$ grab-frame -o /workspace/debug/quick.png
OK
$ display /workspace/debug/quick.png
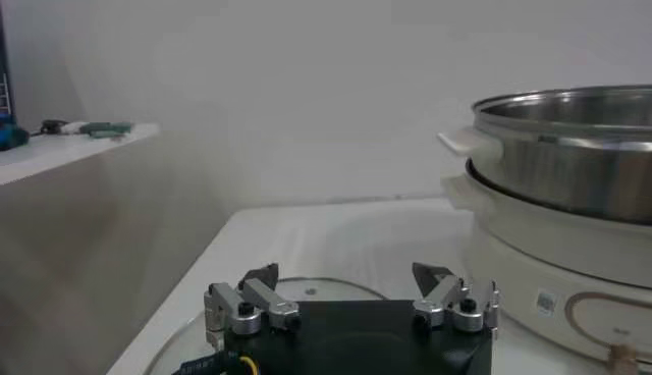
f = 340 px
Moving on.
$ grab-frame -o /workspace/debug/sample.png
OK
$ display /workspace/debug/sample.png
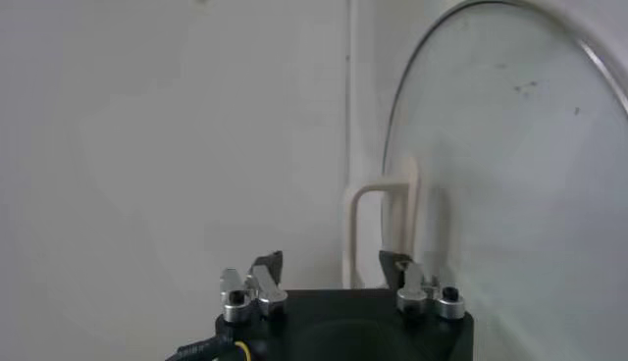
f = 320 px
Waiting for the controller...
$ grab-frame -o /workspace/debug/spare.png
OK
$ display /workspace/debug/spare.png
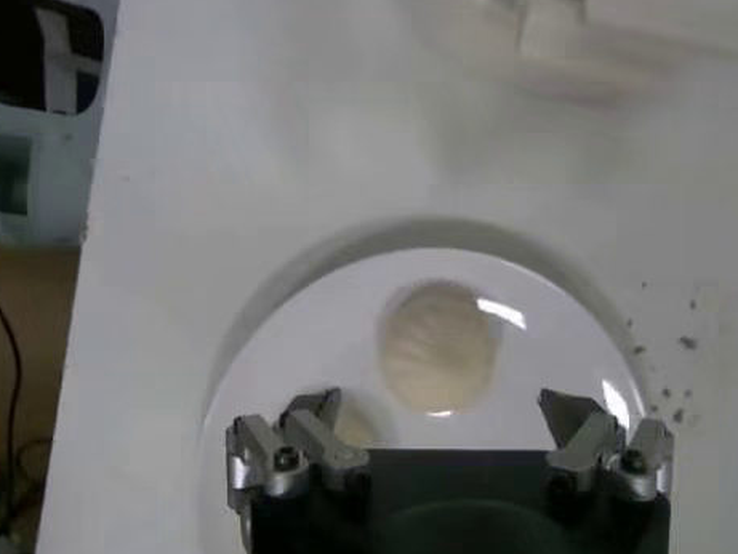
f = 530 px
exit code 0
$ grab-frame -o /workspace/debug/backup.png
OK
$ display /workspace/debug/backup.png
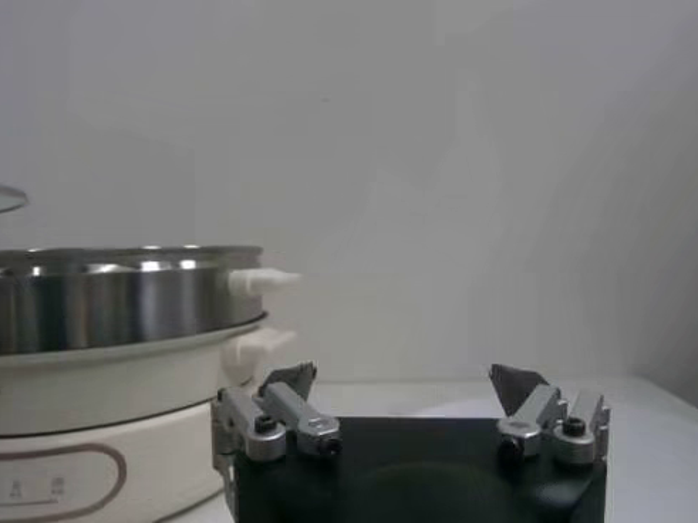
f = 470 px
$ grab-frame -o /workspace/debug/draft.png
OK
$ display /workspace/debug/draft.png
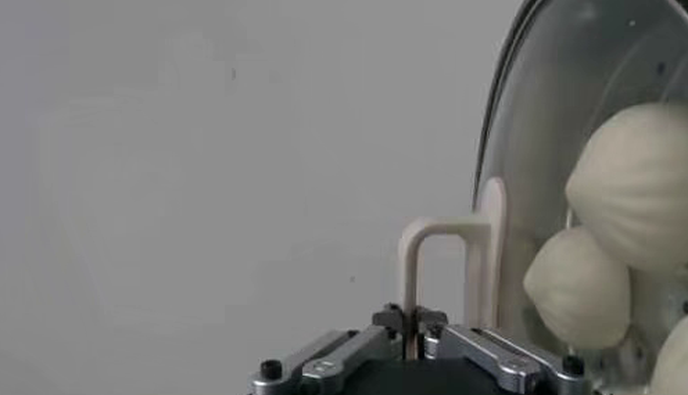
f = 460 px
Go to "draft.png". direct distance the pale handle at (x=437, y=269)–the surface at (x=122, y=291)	36.0cm.
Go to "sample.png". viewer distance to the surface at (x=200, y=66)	56.4cm.
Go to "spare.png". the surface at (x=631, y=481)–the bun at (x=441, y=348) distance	19.6cm.
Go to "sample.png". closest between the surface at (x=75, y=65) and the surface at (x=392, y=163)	The surface at (x=392, y=163).
